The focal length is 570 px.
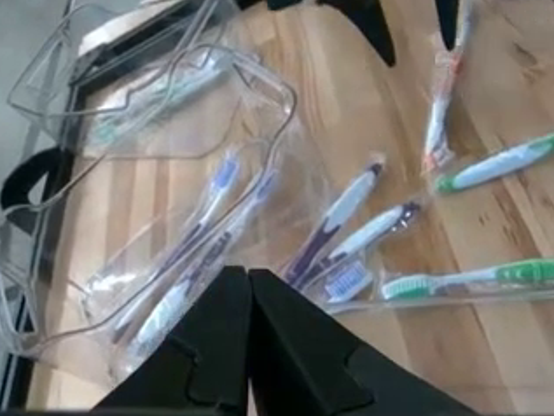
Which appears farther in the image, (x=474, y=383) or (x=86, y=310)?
(x=86, y=310)

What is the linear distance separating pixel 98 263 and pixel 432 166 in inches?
12.46

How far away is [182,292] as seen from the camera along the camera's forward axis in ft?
1.498

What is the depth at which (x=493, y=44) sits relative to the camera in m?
0.475

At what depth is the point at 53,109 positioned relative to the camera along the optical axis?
2.171 ft

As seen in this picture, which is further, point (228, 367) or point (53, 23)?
point (53, 23)

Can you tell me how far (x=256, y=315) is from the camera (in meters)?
0.086

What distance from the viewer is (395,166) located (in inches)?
17.44

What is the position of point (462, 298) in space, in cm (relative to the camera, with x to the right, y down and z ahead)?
(11.0, 5.4, 35.8)

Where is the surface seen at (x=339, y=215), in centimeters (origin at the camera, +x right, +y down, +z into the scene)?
(4.4, 0.6, 42.3)

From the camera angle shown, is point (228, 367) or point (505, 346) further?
point (505, 346)

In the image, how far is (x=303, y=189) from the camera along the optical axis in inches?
18.49

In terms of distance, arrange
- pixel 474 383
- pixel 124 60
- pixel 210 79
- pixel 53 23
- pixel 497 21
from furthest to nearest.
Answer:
1. pixel 53 23
2. pixel 124 60
3. pixel 210 79
4. pixel 497 21
5. pixel 474 383

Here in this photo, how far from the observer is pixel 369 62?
1.749ft

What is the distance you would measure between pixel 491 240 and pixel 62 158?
1.626 ft

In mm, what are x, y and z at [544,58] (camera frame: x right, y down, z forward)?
(195, -110, 444)

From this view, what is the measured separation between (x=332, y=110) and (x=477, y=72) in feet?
0.394

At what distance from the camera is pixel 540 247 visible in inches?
14.05

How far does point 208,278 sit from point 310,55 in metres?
0.263

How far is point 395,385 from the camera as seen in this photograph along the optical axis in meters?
0.066

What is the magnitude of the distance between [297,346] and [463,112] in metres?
0.405

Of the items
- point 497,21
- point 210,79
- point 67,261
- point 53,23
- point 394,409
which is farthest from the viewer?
point 53,23

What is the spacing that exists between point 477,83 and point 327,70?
0.148m
